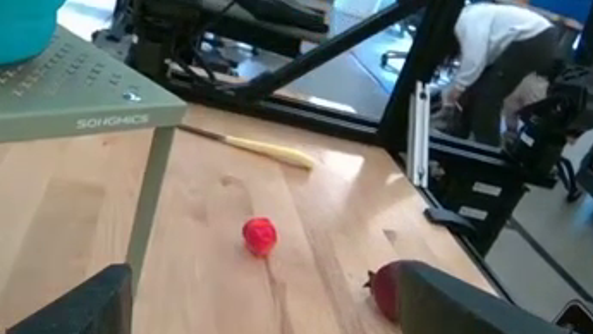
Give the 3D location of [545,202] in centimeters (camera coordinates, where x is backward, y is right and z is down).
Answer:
(-397.8, 163.2, 24.0)

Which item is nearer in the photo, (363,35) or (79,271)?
(79,271)

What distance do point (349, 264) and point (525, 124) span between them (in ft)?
1.797

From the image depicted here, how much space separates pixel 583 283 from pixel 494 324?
3.276 m

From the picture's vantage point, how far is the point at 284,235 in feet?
1.687

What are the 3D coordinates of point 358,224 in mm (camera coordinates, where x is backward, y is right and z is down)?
(-585, 61, 59)

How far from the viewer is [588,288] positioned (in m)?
2.953

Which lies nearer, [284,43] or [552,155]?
[552,155]

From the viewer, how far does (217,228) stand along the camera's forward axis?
486 mm

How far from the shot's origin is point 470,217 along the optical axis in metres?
0.917

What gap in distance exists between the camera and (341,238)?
1.786ft

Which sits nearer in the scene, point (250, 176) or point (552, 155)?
point (250, 176)

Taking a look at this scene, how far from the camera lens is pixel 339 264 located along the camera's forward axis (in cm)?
50.2

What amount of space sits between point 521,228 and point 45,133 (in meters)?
3.454

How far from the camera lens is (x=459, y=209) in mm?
909

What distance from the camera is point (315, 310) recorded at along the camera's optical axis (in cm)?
42.5

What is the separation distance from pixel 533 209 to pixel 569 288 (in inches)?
38.11
